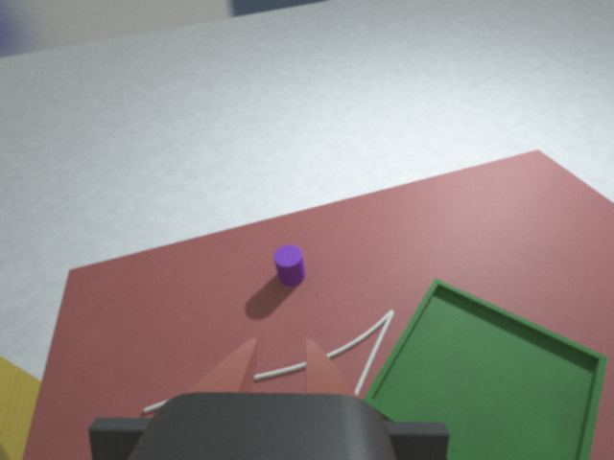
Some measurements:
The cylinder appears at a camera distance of 48.3 centimetres.
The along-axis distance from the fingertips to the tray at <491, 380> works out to 19.5 centimetres.
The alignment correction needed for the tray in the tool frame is 22.2 centimetres to the right and 15.9 centimetres down.
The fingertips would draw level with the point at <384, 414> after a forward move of 16.6 centimetres.
